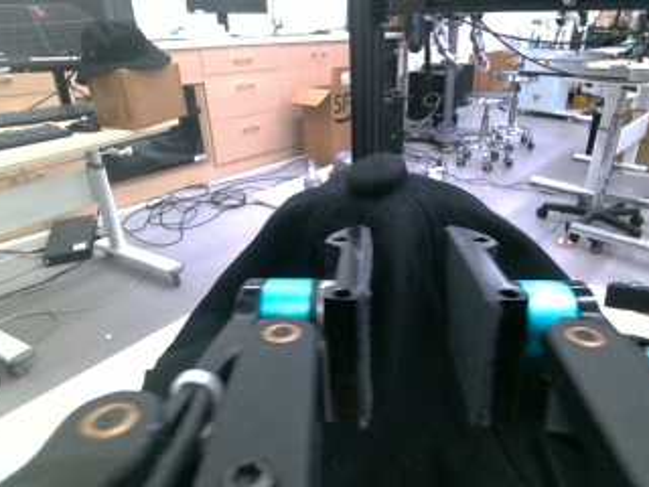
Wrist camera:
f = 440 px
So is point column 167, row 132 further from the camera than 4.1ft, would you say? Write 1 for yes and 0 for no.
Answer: 1
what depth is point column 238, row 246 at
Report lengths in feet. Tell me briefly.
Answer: 7.1ft, roughly.
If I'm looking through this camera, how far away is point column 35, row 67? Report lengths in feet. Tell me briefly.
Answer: 5.2ft from the camera.
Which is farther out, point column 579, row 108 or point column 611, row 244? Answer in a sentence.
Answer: Point column 579, row 108 is more distant.
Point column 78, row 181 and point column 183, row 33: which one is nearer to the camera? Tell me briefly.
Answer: Point column 78, row 181, I think.
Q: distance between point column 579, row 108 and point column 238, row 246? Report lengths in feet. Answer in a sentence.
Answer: The distance is about 13.5ft.
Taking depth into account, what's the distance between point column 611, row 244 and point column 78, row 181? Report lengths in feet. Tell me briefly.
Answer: Straight line: 8.1ft.
